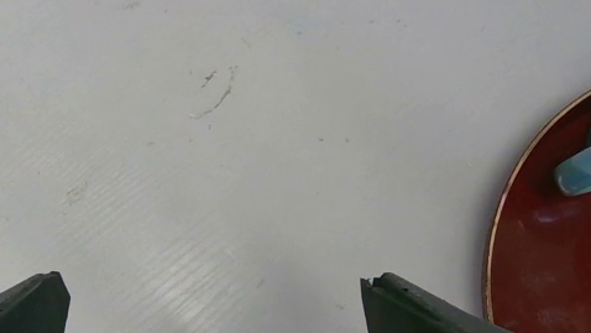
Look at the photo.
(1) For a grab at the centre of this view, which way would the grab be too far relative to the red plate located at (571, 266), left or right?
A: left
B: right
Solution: A: left
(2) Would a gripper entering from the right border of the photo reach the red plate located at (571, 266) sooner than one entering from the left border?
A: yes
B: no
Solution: A: yes
